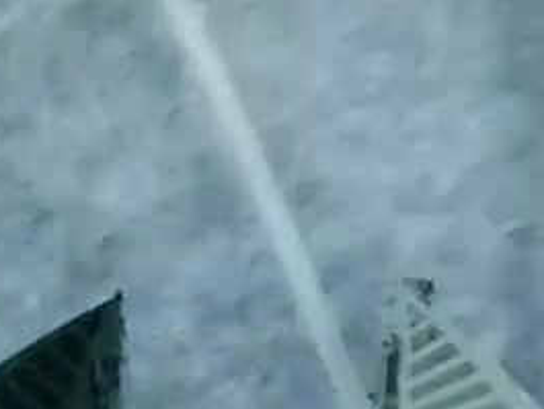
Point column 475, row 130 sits 12.2 cm from the camera.
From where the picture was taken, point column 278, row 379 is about 12.8 cm away.
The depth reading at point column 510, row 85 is 12.1 cm.
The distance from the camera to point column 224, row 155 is 12.3 cm.
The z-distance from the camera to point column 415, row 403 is 10.6 cm.
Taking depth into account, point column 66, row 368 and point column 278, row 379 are 3.0 cm apart.
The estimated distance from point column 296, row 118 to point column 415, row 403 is 3.9 cm.
